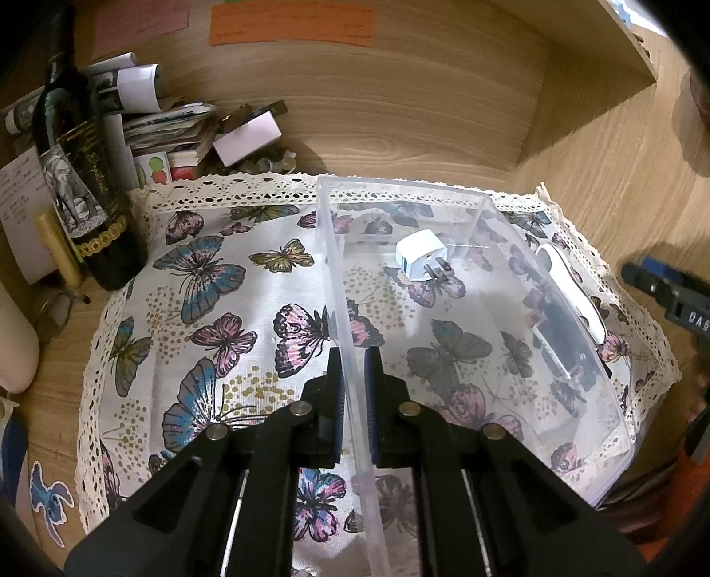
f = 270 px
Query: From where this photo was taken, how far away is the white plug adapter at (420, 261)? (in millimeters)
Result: 227 millimeters
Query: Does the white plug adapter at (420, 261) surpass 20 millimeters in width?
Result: yes
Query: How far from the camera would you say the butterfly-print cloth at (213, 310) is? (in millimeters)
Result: 192 millimeters
